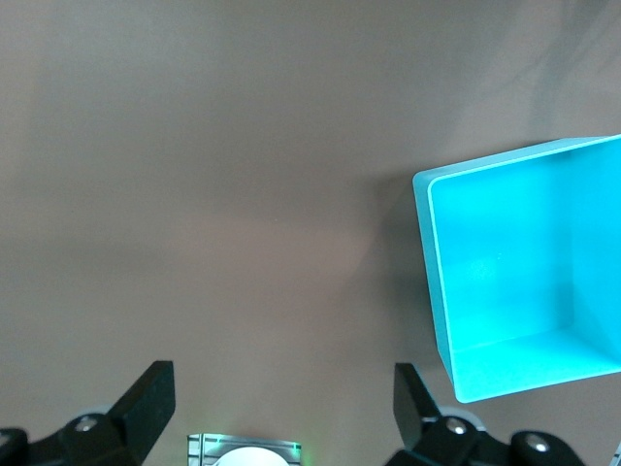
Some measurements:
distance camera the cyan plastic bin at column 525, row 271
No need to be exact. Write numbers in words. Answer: Five hundred sixty-seven millimetres
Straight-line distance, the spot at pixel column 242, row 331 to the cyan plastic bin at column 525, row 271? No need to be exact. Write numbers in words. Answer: Four hundred forty-six millimetres
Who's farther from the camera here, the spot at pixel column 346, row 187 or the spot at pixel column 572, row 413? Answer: The spot at pixel column 572, row 413
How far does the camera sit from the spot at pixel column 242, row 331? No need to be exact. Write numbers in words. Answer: Five hundred eighty-nine millimetres
